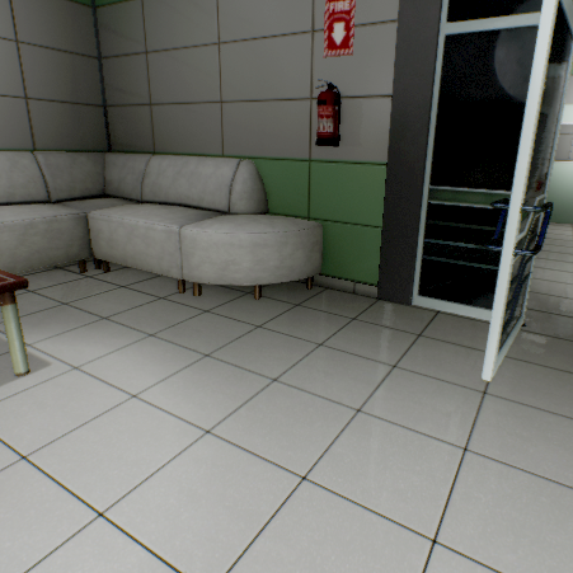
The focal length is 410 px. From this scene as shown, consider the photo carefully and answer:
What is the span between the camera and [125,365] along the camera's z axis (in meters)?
2.42

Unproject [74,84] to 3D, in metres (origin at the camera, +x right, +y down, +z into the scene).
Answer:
(-2.25, -2.17, 4.47)

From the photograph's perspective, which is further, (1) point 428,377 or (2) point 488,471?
(1) point 428,377

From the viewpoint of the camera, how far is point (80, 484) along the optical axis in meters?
1.60

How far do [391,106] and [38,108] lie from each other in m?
3.56

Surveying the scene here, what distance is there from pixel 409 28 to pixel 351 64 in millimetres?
496

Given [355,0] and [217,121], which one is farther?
[217,121]

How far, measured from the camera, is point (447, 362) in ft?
7.88

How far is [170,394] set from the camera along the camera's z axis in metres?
2.13

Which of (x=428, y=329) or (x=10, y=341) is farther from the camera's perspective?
(x=428, y=329)

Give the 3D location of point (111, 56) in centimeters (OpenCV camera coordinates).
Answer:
(-191, -254, 454)

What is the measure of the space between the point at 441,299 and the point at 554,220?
5530 millimetres

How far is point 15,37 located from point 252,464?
14.9 feet

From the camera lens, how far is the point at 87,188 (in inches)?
178

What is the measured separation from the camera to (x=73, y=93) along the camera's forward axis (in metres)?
4.47

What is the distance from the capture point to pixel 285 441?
1787 millimetres

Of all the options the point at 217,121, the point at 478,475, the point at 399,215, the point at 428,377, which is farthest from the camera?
the point at 217,121

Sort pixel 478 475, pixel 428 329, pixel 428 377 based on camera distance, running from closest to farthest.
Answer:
pixel 478 475 < pixel 428 377 < pixel 428 329

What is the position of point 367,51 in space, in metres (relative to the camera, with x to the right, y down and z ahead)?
(0.62, -1.78, 2.96)

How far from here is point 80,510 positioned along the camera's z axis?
1.49m

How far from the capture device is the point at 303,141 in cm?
348

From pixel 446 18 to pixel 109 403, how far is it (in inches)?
123

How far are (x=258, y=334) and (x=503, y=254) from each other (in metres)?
1.59
